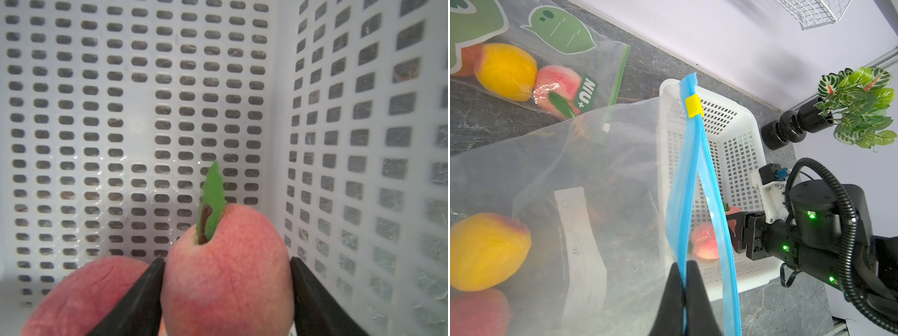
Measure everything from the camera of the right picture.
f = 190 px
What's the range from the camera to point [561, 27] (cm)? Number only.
34.0
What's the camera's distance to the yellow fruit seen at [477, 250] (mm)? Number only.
200
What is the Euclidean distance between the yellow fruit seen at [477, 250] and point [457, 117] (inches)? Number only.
7.5
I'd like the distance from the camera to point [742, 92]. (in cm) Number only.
67.4
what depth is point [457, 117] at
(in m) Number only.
0.271
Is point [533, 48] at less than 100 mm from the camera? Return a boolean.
False
